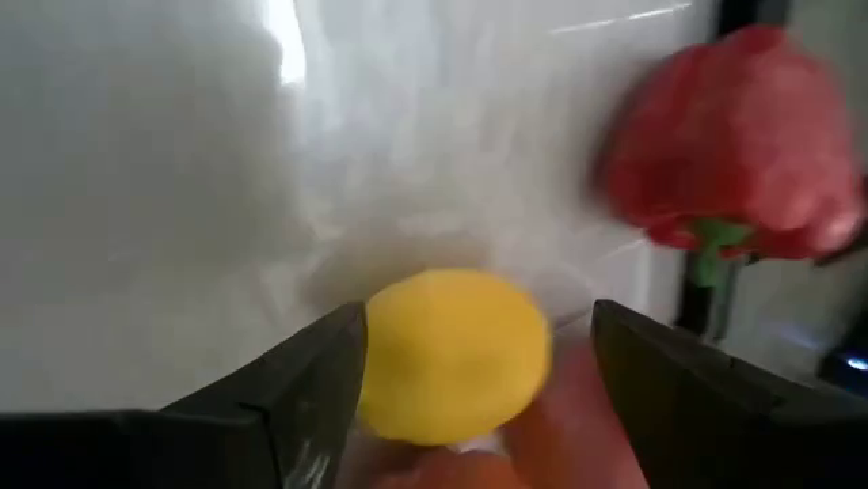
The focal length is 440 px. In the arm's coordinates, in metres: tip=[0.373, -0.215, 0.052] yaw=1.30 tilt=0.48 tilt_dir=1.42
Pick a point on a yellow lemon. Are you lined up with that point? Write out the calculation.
Yellow lemon: at (455, 356)
Spot straight below the gripper: (446, 296)
Gap right in the picture ≈ -0.002 m
Gap up in the picture ≈ -0.014 m
Picture right, in the arm's axes = (cos(yaw), sin(yaw)) = (cos(1.30), sin(1.30)) = (0.267, 0.964)
Picture up, in the arm's axes = (-sin(yaw), cos(yaw)) = (-0.964, 0.267)
Move = gap right * picture right + gap up * picture up = -0.002 * (0.267, 0.964) + (-0.014) * (-0.964, 0.267) = (0.013, -0.006) m
Target = tip + move = (0.373, -0.215) + (0.013, -0.006) = (0.386, -0.221) m
Distance to move = sqrt(0.013^2 + (-0.006)^2) = 0.014 m
Lined up (within 0.02 m)? 0.014 < 0.02, so yes
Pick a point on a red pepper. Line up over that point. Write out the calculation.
Red pepper: at (734, 162)
Spot straight below the gripper: (446, 296)
Gap right in the picture ≈ 0.085 m
Gap up in the picture ≈ 0.036 m
Picture right, in the arm's axes = (cos(yaw), sin(yaw)) = (cos(1.30), sin(1.30)) = (0.267, 0.964)
Picture up, in the arm's axes = (-sin(yaw), cos(yaw)) = (-0.964, 0.267)
Move = gap right * picture right + gap up * picture up = 0.085 * (0.267, 0.964) + 0.036 * (-0.964, 0.267) = (-0.012, 0.092) m
Target = tip + move = (0.373, -0.215) + (-0.012, 0.092) = (0.361, -0.123) m
Distance to move = sqrt((-0.012)^2 + 0.092^2) = 0.093 m
Already lined up (within 0.02 m)? 0.093 >= 0.02, so no
